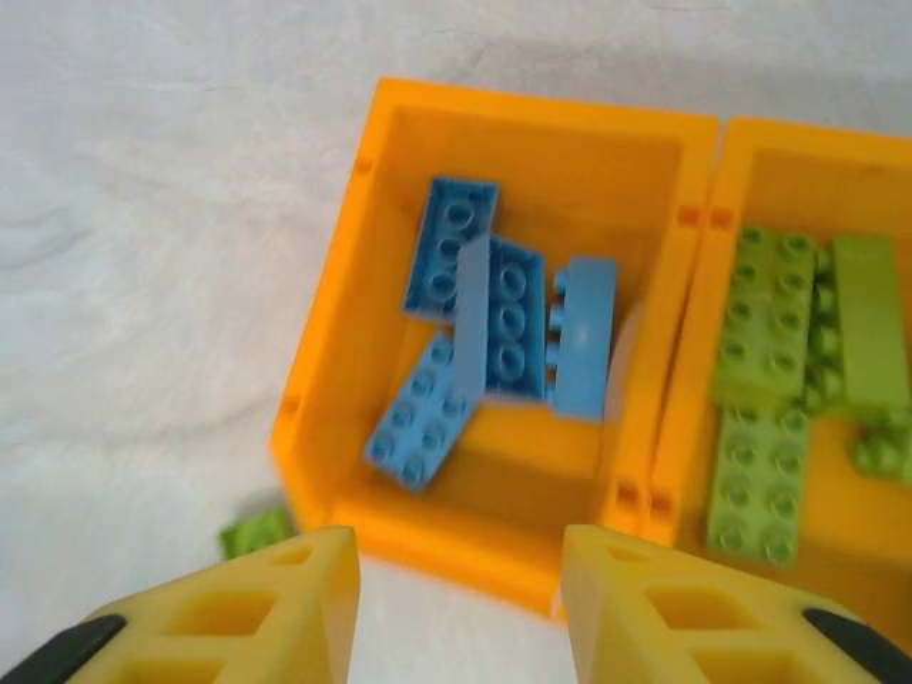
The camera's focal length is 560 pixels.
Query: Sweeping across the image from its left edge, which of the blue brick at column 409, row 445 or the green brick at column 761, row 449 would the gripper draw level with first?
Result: the blue brick
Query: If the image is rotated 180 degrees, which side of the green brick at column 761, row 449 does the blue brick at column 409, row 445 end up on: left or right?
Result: right
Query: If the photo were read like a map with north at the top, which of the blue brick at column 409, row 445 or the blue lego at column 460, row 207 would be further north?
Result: the blue lego
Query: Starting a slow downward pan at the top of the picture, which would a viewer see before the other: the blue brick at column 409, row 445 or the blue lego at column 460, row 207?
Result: the blue lego
